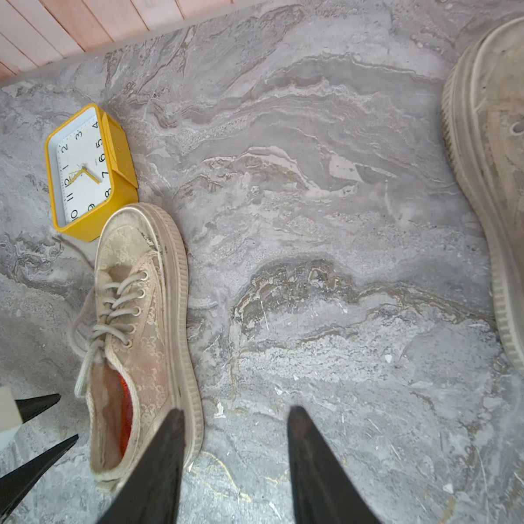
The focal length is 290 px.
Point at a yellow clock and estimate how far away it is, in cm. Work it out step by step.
Position in the image: (94, 184)
Edges: (48, 177), (133, 167)
Size in the image = sqrt((133 - 48)**2 + (177 - 167)**2) = 86 px
Actual size ~ 11.6 cm
Distance from the camera = focal length * actual size / size in the image = 290 * 11.6 / 86 = 39.1 cm
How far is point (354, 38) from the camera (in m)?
0.31
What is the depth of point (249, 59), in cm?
35.3
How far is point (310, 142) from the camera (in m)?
0.30
